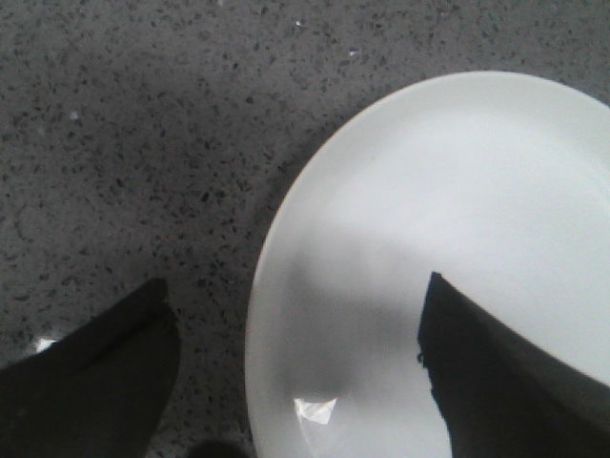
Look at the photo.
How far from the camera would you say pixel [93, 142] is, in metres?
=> It's roughly 0.157 metres from the lens.
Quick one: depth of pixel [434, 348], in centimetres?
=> Maybe 11.0 centimetres.
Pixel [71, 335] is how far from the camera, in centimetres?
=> Its depth is about 8.4 centimetres.
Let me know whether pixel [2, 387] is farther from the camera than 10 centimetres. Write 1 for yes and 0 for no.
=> 0
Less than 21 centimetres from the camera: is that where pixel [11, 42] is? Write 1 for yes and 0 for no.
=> 1
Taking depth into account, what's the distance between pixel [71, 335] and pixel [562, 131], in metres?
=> 0.181 metres
